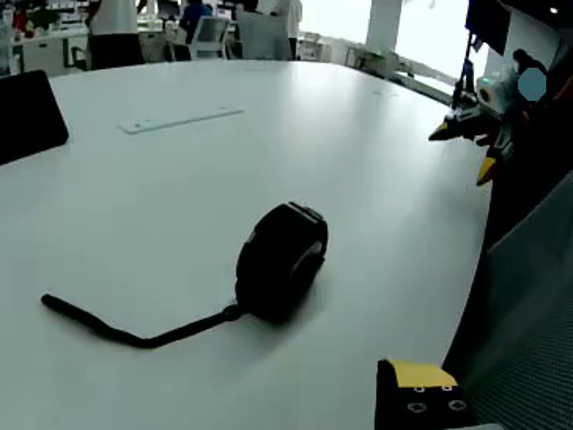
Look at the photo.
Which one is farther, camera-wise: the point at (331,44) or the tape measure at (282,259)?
the point at (331,44)
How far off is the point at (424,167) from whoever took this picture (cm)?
66.6 centimetres
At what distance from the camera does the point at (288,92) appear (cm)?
94.9 centimetres
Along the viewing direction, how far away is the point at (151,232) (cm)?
32.9 centimetres
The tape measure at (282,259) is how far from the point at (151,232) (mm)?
158 millimetres
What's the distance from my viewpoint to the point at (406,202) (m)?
0.516 metres
